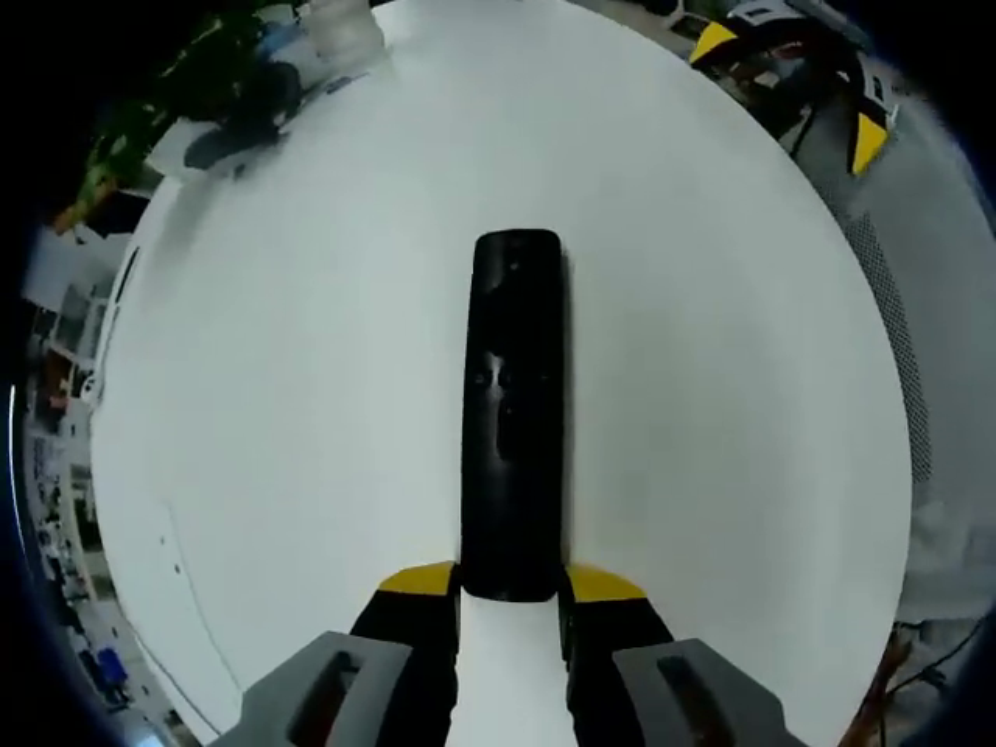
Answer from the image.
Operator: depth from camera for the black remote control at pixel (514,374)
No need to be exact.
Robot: approx. 11 cm
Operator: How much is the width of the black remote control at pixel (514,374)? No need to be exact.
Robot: approx. 3 cm
